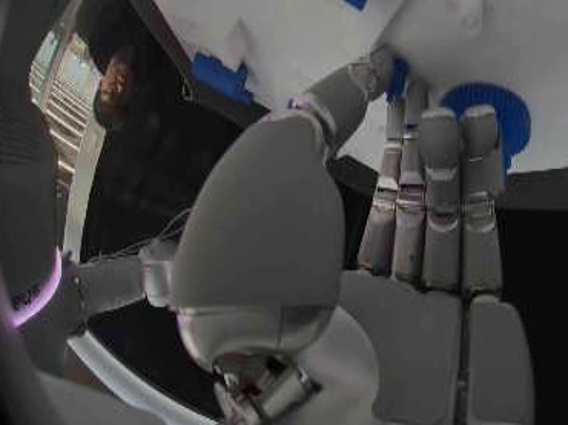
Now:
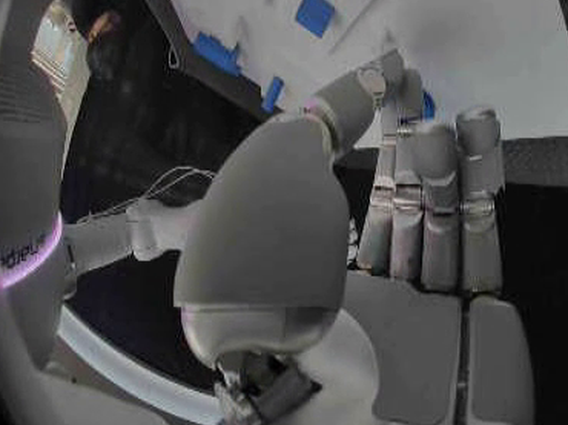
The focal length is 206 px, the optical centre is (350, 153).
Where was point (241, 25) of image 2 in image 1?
[242, 33]
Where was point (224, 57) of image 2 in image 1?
[230, 82]
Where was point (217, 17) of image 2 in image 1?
[210, 26]
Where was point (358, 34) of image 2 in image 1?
[417, 12]
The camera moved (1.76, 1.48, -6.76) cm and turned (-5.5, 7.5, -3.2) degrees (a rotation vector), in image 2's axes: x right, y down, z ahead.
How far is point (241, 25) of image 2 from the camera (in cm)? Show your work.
Same point in image 1: (242, 33)
Lens distortion: too large to triangulate
Depth by eye ≈ 19.5 cm
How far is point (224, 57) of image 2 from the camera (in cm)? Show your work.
Same point in image 1: (230, 82)
Lens distortion: too large to triangulate
Depth by eye ≈ 23.5 cm
